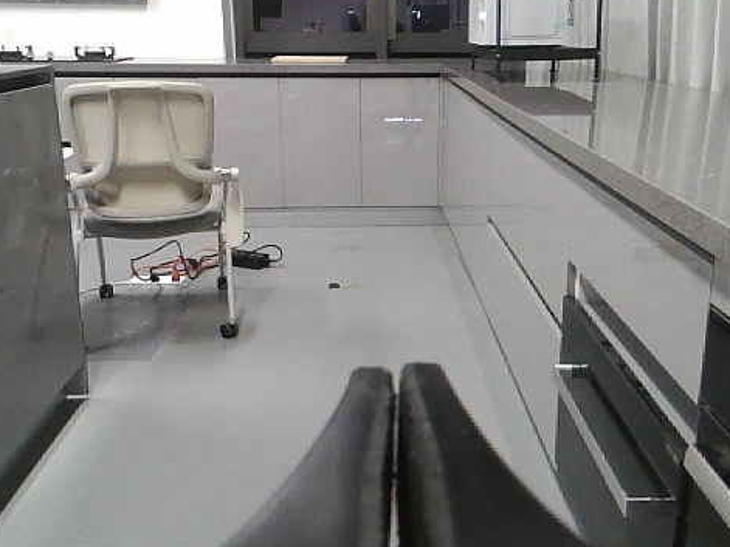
the point at (233, 412) distance to camera (m) = 2.1
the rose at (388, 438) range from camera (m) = rose not found
drawer handle pixel = (592, 442)
depth of the grey floor at (304, 343) (m) = 2.5
